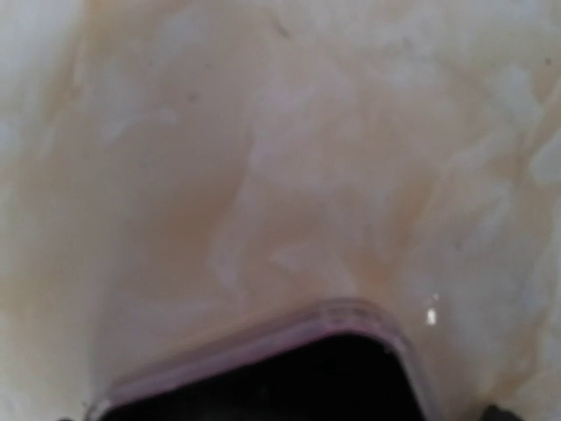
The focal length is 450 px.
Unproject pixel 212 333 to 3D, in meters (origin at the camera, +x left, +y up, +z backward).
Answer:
(0.013, -0.026, -0.092)

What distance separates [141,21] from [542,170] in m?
0.085

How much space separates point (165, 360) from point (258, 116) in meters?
0.056

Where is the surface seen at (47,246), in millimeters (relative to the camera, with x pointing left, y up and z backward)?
(51, -8, -92)

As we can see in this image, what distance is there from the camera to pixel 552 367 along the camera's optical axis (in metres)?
0.088

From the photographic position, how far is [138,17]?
8.3 centimetres

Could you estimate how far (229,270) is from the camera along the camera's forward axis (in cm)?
9.0

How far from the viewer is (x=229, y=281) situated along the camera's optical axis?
90 millimetres

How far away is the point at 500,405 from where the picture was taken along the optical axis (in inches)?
3.56

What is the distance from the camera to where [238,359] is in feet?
0.294

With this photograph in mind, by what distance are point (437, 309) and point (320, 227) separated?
0.098 feet

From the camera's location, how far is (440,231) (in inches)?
3.35

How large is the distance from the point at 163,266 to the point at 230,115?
34mm

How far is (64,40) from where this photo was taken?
0.277 ft

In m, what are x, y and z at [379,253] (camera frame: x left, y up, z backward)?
(-0.020, -0.008, -0.087)

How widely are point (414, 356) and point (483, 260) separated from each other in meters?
0.025

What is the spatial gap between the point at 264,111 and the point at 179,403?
63 millimetres

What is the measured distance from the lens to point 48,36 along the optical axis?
0.085 m
